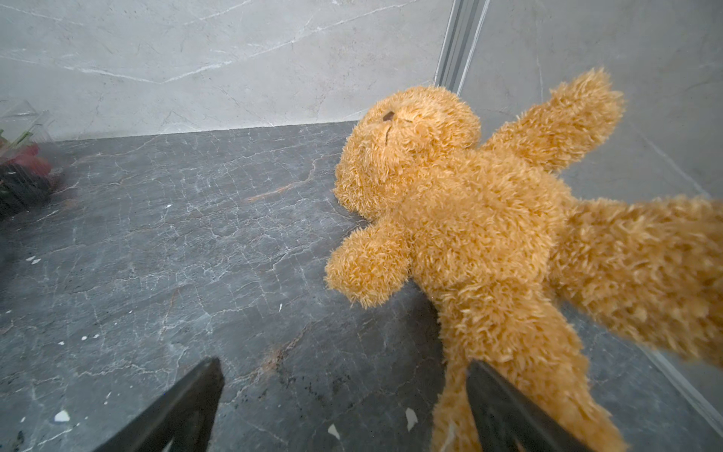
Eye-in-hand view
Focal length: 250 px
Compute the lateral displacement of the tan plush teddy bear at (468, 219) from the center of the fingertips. right: 75 millimetres
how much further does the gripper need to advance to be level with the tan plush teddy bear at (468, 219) 83 millimetres
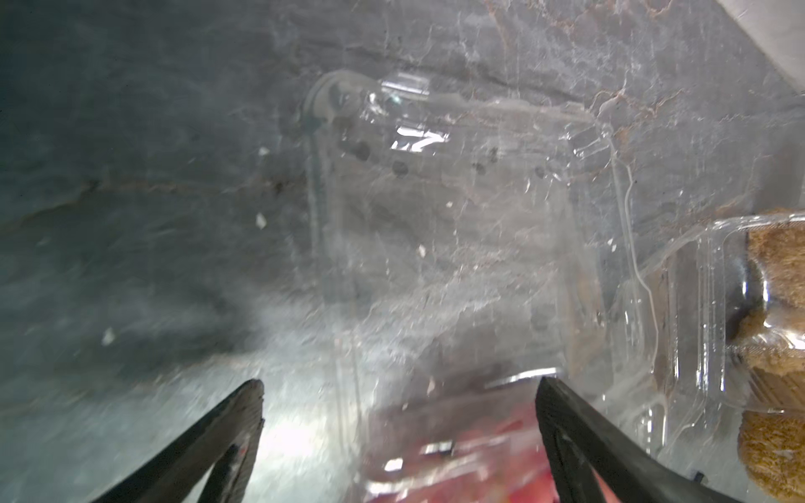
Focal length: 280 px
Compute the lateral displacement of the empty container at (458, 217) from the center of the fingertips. right: 29 millimetres
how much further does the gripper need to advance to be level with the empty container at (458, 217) 74 millimetres
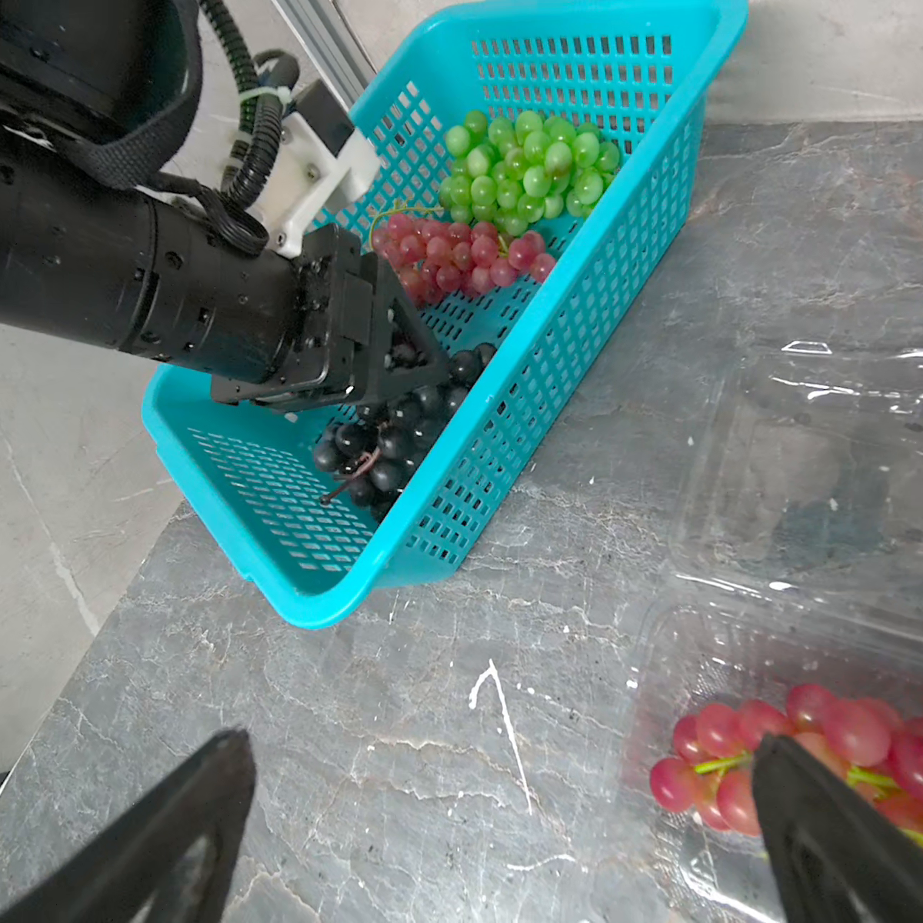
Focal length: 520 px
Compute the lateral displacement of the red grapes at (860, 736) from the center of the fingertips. right: 112 millimetres
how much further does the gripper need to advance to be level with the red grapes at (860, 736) 51 millimetres
